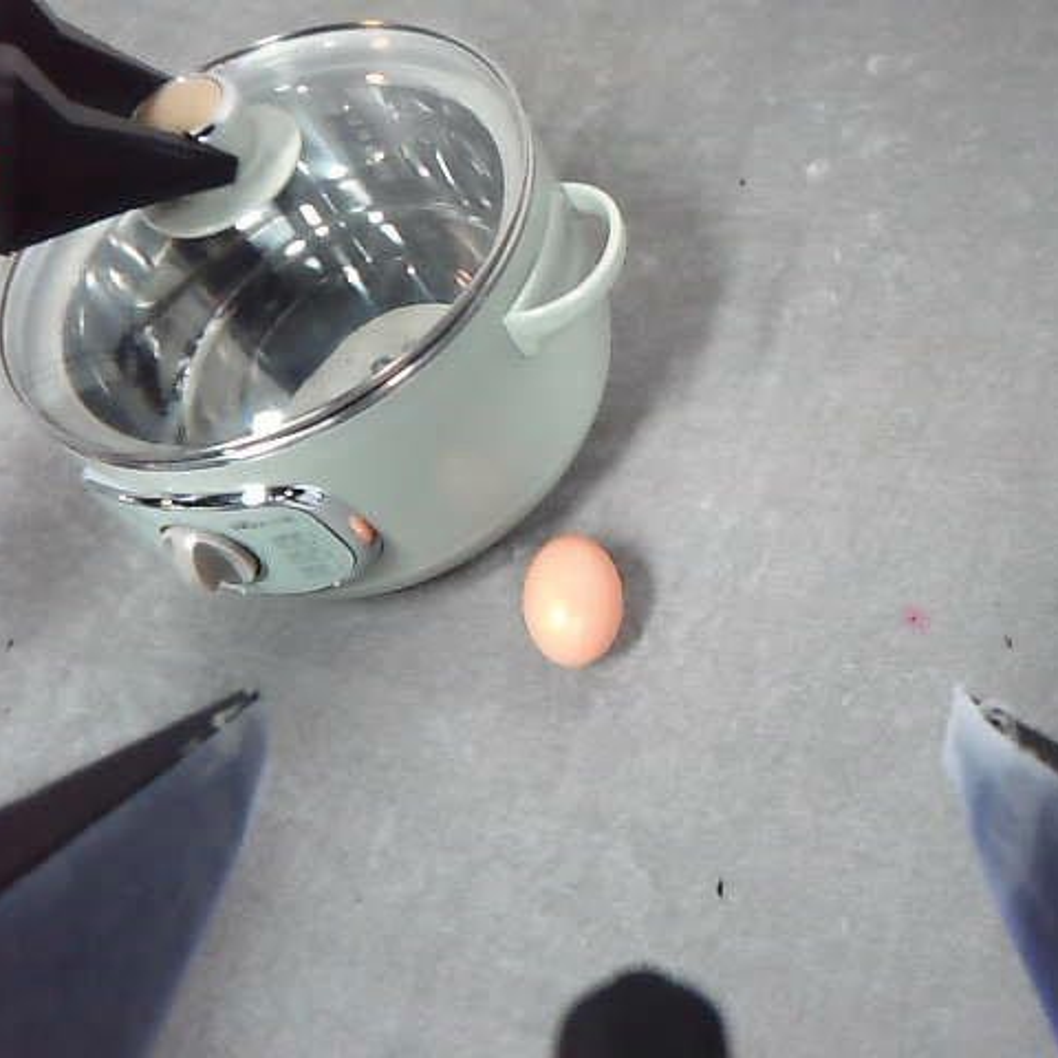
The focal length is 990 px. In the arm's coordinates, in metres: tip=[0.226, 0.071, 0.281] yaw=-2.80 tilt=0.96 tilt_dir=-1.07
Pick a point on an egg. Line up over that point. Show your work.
Egg: pixel (571, 602)
Spot straight below the gripper: (789, 995)
Gap right in the picture ≈ -0.075 m
Gap up in the picture ≈ 0.142 m
Picture right, in the arm's axes = (cos(yaw), sin(yaw)) = (cos(-2.80), sin(-2.80)) = (-0.942, -0.335)
Picture up, in the arm's axes = (-sin(yaw), cos(yaw)) = (0.335, -0.942)
Move = gap right · picture right + gap up · picture up = -0.075 · (-0.942, -0.335) + 0.142 · (0.335, -0.942) = (0.118, -0.109) m
Goal = tip + move = (0.226, 0.071) + (0.118, -0.109) = (0.344, -0.038) m
Length of the move = √(0.118² + (-0.109)²) = 0.161 m
Lined up before moving (within 0.02 m)? 0.161 ≥ 0.02, so no
